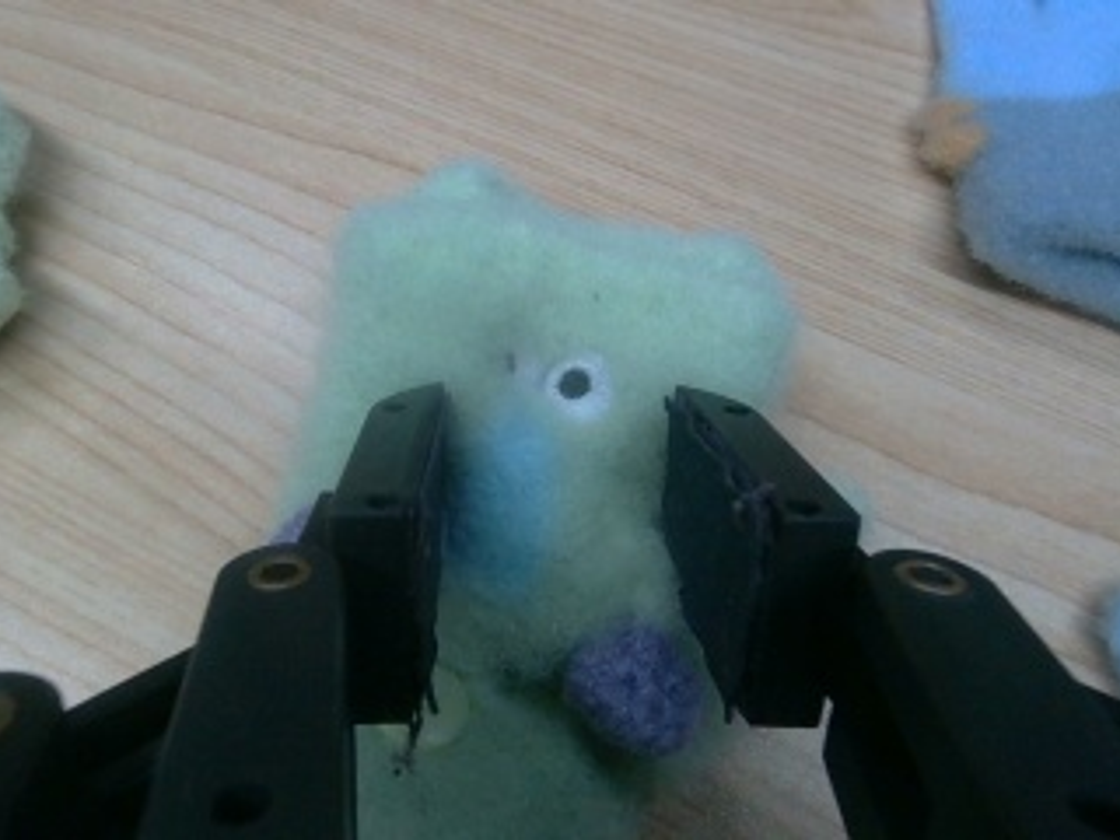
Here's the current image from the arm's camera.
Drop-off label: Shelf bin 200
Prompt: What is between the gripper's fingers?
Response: A green fuzzy toy

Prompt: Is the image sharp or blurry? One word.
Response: Blurry

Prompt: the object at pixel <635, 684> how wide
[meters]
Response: Looks like 0.013 metres.

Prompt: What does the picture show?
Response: A black two-fingered gripper is over a green fuzzy toy on a light wood surface, with other soft items around the edges.

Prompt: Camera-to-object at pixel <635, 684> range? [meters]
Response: I'd estimate 0.081 metres.

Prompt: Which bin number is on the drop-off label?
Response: The label says bin 200.

